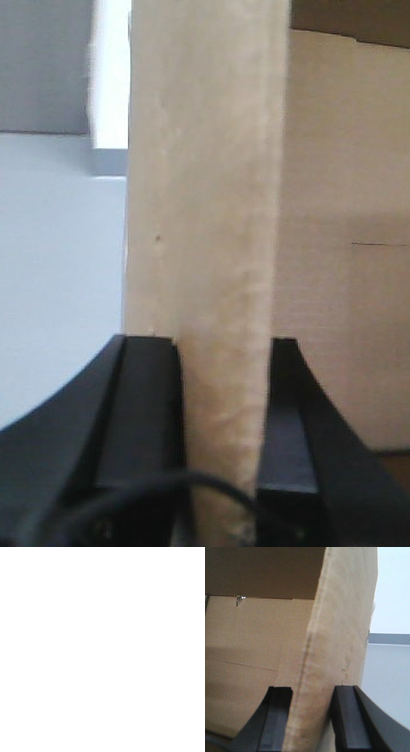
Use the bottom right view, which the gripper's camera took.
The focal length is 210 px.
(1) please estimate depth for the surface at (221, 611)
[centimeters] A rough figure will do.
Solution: 42
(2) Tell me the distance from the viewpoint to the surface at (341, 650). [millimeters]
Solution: 117
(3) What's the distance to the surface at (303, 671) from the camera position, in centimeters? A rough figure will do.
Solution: 8
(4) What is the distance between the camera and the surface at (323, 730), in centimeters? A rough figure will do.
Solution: 10
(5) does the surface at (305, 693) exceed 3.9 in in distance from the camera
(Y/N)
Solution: N
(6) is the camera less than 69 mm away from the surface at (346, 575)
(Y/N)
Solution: N
